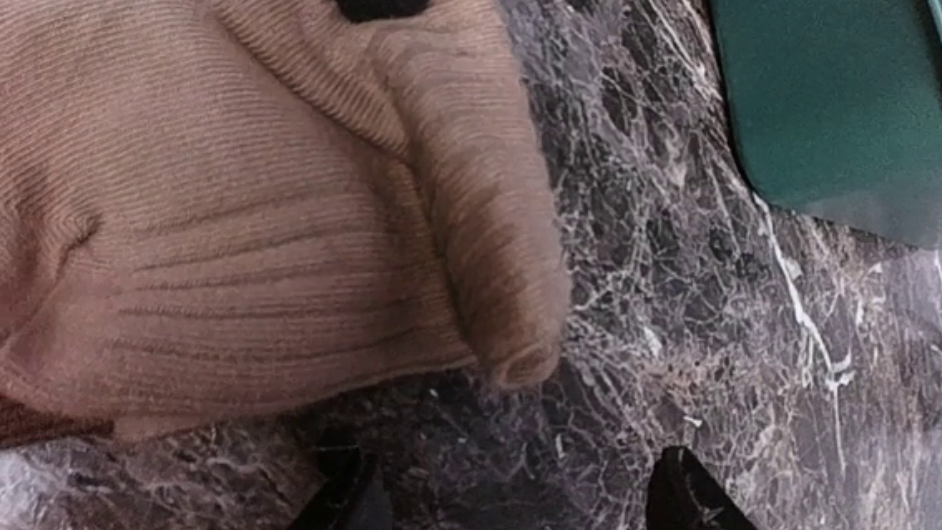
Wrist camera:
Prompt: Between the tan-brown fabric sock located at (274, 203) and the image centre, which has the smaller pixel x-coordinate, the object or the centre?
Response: The object

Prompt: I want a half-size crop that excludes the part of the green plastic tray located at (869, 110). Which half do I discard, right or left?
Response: Right

